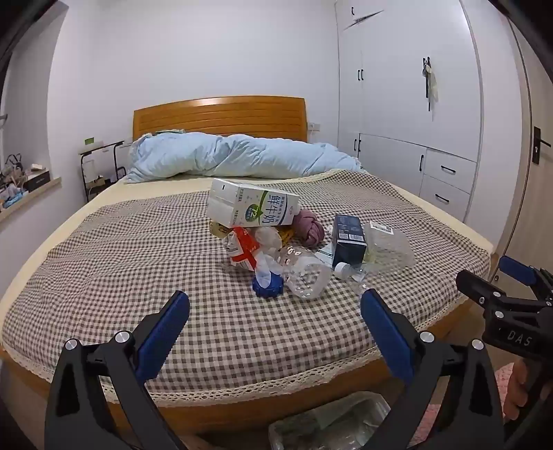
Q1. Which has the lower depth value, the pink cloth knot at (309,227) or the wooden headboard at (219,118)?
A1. the pink cloth knot

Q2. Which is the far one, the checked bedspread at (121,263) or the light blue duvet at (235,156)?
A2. the light blue duvet

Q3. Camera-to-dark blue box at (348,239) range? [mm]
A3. ~399 mm

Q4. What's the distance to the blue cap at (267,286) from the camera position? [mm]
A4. ~340 mm

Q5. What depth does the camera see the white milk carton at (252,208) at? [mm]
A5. ~377 mm

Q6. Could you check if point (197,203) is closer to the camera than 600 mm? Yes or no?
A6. no

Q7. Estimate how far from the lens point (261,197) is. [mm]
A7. ~382 mm

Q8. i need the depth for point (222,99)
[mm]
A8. ~1662 mm

